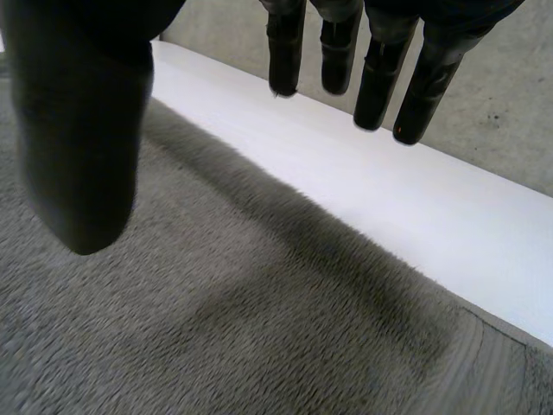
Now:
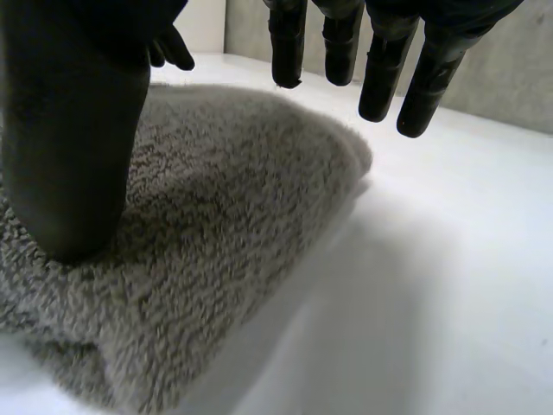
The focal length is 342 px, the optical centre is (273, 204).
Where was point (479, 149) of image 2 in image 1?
[334, 144]
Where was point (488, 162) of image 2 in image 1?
[332, 158]
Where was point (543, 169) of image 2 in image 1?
[378, 169]
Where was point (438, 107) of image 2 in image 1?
[325, 98]
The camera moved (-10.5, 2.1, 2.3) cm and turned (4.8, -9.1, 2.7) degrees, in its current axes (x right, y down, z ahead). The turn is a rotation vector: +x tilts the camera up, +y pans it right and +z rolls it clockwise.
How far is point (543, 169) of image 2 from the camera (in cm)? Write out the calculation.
Same point in image 1: (378, 169)
Lens distortion: small
Without the rotation = (378, 169) rotated by (-4.8, 9.1, -2.7) degrees = (439, 190)
Parallax in x = 439 − 543 = -104 px
Pixels from centre = 439 − 273 = 166 px
Depth = (focal length × move right − pixels from centre × move ahead) ÷ parallax = (342 × (-10.5) − 166 × 2.3) ÷ (-104) = (-3591 − 381.8) ÷ (-104) = -3972.8 ÷ (-104) = 38.2 cm
